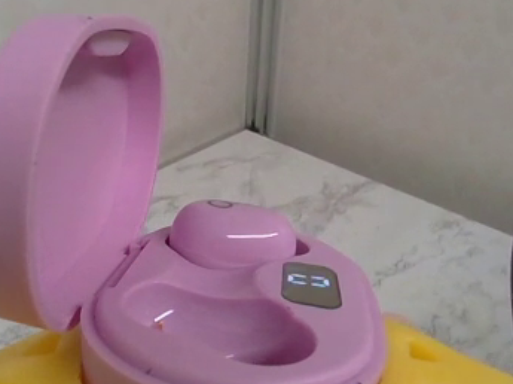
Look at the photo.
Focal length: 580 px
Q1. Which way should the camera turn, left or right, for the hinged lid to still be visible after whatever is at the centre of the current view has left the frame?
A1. left

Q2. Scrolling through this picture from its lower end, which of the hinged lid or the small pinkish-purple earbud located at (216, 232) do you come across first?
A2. the small pinkish-purple earbud

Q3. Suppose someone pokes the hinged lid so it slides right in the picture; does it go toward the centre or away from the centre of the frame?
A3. toward the centre

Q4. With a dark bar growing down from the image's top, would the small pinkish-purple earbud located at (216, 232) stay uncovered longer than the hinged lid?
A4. yes

